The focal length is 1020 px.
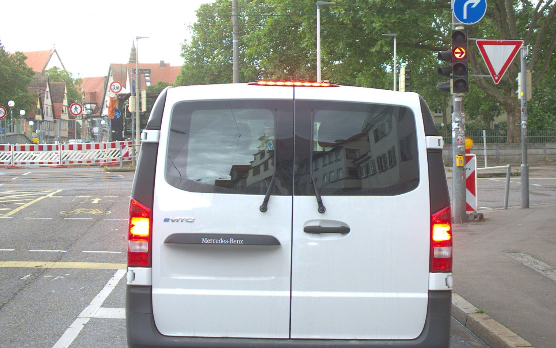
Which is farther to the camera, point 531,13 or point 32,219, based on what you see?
point 531,13

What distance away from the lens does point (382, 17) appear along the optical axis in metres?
41.9

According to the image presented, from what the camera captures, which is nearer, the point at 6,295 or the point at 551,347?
the point at 551,347

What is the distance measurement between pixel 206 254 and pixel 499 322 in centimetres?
368

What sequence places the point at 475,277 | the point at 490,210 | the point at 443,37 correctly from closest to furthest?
the point at 475,277 < the point at 490,210 < the point at 443,37

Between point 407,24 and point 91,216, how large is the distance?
2612cm

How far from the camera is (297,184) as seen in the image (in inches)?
212

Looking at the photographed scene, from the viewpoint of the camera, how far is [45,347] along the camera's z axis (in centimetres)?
764

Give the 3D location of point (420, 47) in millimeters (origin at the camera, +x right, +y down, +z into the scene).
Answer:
(6774, -5973, 48663)

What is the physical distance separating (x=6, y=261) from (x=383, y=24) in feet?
102

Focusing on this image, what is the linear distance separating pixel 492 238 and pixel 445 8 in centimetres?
3535

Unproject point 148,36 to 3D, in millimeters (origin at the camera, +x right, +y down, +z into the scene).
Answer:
(-5108, -5373, 40242)

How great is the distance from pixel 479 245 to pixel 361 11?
28.7m

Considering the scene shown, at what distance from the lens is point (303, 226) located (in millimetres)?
5426

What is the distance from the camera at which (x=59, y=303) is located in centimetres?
950

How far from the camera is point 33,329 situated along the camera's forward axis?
27.2 ft

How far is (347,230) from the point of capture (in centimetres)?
547

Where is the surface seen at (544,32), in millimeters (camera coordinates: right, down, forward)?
(13933, -7317, 53409)

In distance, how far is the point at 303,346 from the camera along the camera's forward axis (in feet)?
18.0

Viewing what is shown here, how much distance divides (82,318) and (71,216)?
986 centimetres

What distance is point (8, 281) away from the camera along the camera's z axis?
35.4 ft

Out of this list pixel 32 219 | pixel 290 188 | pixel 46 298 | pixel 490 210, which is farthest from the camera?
pixel 490 210
